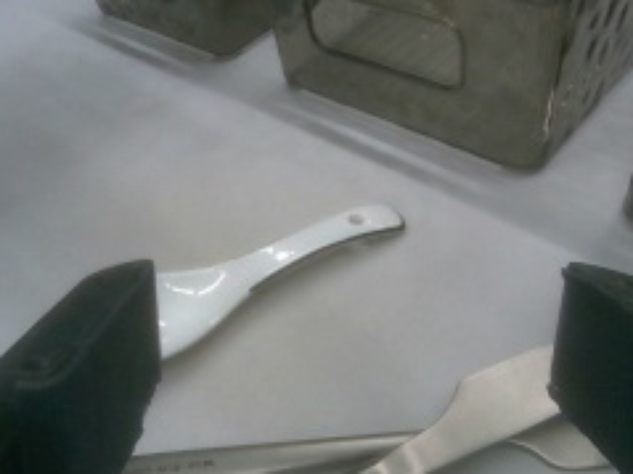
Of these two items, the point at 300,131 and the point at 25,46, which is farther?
the point at 25,46

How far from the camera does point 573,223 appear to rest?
0.225 metres

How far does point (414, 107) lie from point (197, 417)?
6.43 inches

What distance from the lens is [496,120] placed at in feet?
0.772

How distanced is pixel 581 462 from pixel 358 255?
0.347 feet

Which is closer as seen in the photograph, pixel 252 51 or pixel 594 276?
pixel 594 276

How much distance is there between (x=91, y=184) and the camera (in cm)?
28.9

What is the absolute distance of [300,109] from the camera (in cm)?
30.4

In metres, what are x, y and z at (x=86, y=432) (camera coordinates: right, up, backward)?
(-0.029, -0.024, -0.070)

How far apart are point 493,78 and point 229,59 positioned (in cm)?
18.2

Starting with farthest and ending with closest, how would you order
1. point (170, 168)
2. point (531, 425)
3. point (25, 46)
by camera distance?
point (25, 46), point (170, 168), point (531, 425)

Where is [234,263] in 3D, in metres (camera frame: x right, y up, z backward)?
(-0.032, -0.010, -0.226)

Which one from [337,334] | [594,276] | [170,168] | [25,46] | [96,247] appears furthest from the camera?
[25,46]

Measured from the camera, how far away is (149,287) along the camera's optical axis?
9.3 centimetres

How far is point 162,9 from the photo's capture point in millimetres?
359

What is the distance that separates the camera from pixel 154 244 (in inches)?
9.94

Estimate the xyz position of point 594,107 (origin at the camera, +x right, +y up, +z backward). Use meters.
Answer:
(0.125, 0.059, -0.264)

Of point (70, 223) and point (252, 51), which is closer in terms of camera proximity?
point (70, 223)

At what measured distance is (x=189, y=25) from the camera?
0.349 metres

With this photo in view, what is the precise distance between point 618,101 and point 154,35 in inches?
11.10

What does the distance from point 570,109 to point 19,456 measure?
237 millimetres

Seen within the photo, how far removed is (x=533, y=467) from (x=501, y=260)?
7.8cm

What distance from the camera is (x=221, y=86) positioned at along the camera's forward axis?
332mm
